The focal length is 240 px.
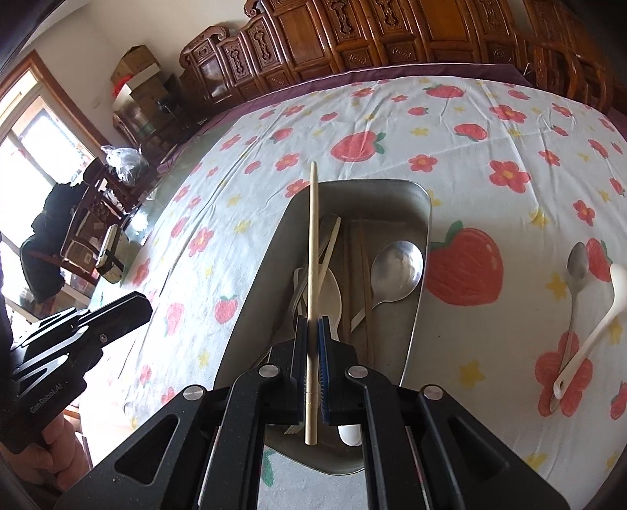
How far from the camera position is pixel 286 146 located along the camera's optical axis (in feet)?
1.29

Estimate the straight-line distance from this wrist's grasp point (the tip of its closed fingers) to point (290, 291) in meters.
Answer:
0.10

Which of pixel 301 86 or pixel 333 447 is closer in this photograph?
pixel 333 447

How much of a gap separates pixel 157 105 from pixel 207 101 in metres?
0.41

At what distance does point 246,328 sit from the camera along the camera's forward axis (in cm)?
17.6

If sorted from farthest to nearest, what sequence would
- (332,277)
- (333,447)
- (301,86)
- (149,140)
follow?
(149,140)
(301,86)
(332,277)
(333,447)

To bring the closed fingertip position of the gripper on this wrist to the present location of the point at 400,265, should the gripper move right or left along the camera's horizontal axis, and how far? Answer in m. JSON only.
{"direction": "right", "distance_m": 0.065}

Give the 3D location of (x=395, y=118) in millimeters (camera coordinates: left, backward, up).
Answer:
(-134, -318, 233)

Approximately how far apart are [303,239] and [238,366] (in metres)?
0.13

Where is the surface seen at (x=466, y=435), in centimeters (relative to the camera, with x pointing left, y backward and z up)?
(-4.5, -4.6, -4.9)

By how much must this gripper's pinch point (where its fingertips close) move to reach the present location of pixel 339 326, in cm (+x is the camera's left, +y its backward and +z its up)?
(-2.0, -5.8, -1.2)

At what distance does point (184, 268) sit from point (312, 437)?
31.3 centimetres

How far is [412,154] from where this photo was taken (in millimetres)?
262

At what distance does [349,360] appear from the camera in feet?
0.29

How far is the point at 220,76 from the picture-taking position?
114.4 cm

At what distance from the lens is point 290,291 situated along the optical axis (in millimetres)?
223

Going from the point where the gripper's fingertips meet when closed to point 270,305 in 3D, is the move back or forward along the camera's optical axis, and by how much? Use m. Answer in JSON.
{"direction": "forward", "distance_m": 0.071}

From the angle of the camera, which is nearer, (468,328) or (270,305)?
(468,328)

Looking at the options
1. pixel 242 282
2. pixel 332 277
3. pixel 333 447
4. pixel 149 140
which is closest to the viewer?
pixel 333 447

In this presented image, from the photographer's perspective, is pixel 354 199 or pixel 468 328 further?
pixel 354 199

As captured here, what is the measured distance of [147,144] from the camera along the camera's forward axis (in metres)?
1.22

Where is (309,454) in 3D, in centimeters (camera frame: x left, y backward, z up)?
(0.2, -11.8, -11.9)

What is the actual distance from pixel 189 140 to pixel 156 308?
137.5cm

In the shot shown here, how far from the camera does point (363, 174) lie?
0.28 meters

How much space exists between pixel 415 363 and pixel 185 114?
1.99 m

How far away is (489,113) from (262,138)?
44.5 centimetres

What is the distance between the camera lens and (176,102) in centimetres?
125.2
